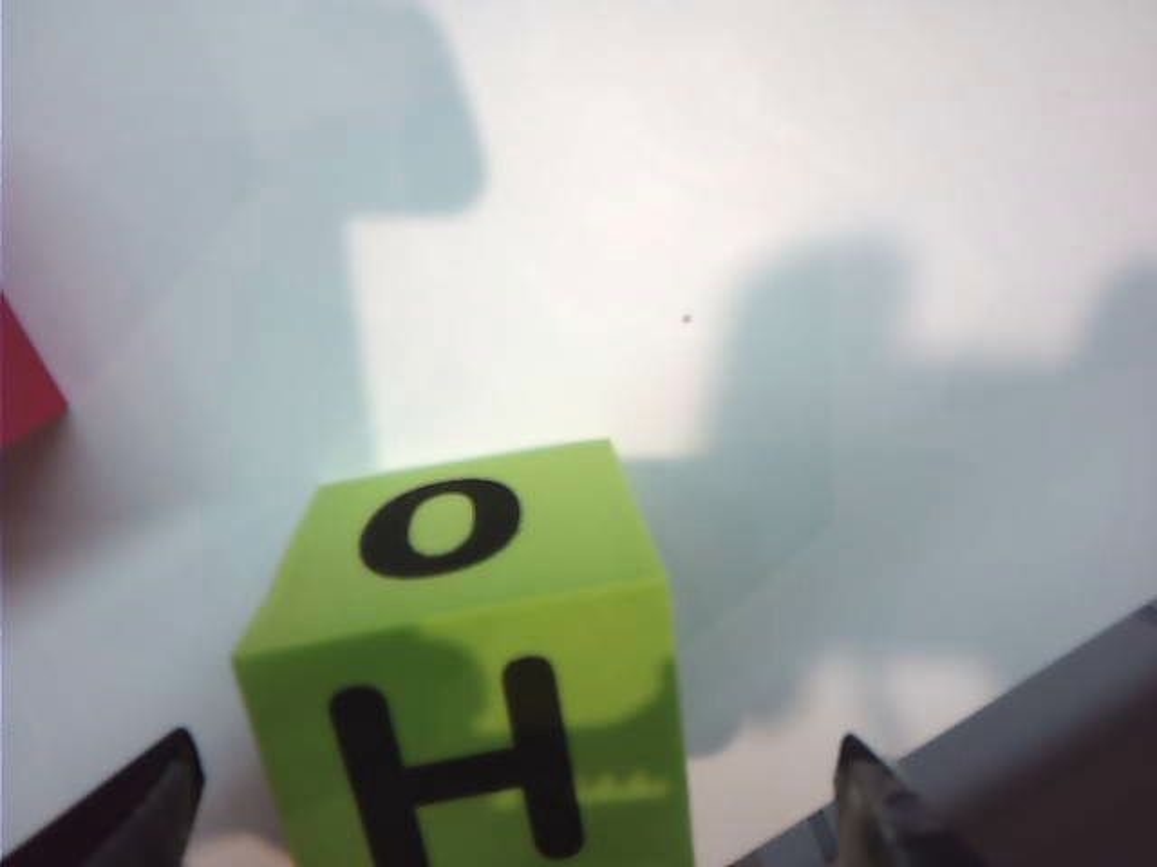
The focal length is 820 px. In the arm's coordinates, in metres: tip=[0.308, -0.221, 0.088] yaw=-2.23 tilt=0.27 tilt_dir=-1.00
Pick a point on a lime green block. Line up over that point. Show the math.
Lime green block: pixel (456, 654)
Where the gripper would land: (514, 731)
Gap right in the picture ≈ -0.007 m
Gap up in the picture ≈ 0.010 m
Picture right, in the arm's axes = (cos(yaw), sin(yaw)) = (cos(-2.23), sin(-2.23)) = (-0.612, -0.790)
Picture up, in the arm's axes = (-sin(yaw), cos(yaw)) = (0.790, -0.612)
Move = gap right · picture right + gap up · picture up = -0.007 · (-0.612, -0.790) + 0.010 · (0.790, -0.612) = (0.012, -0.001) m
Goal = tip + move = (0.308, -0.221) + (0.012, -0.001) = (0.320, -0.222) m
Length of the move = √(0.012² + (-0.001)²) = 0.012 m
Already lined up (within 0.02 m)? 0.012 < 0.02, so yes
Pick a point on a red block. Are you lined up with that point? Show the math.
Red block: pixel (29, 398)
Where the gripper would land: (514, 731)
Gap right in the picture ≈ -0.071 m
Gap up in the picture ≈ 0.033 m
Picture right, in the arm's axes = (cos(yaw), sin(yaw)) = (cos(-2.23), sin(-2.23)) = (-0.612, -0.790)
Picture up, in the arm's axes = (-sin(yaw), cos(yaw)) = (0.790, -0.612)
Move = gap right · picture right + gap up · picture up = -0.071 · (-0.612, -0.790) + 0.033 · (0.790, -0.612) = (0.070, 0.036) m
Goal = tip + move = (0.308, -0.221) + (0.070, 0.036) = (0.378, -0.185) m
Length of the move = √(0.070² + 0.036²) = 0.079 m
Lined up (within 0.02 m)? 0.079 ≥ 0.02, so no
